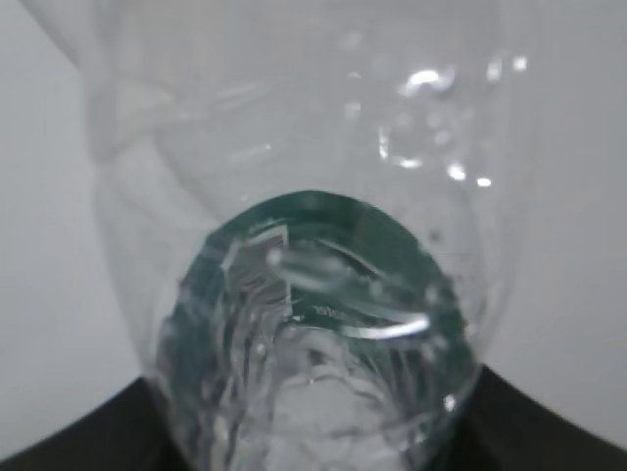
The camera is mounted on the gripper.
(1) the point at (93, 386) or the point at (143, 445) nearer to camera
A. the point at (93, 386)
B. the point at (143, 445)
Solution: B.
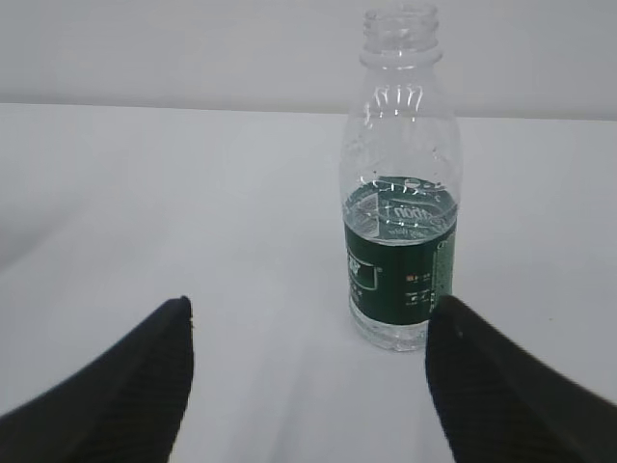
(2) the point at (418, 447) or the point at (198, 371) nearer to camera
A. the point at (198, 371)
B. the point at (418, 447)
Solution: B.
